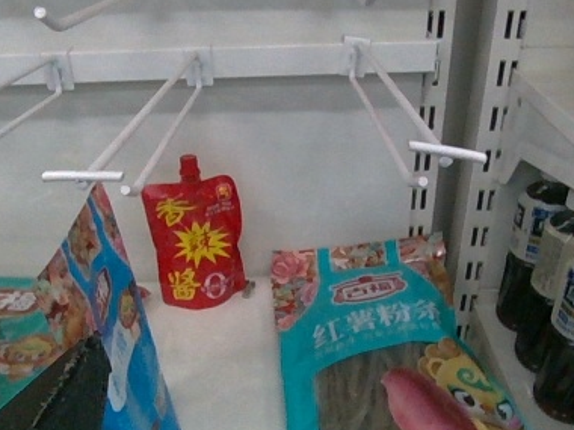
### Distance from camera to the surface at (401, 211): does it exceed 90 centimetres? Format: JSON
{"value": false}

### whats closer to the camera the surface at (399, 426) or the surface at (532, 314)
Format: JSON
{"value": "surface at (399, 426)"}

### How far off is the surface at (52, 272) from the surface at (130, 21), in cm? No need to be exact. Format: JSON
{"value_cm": 31}

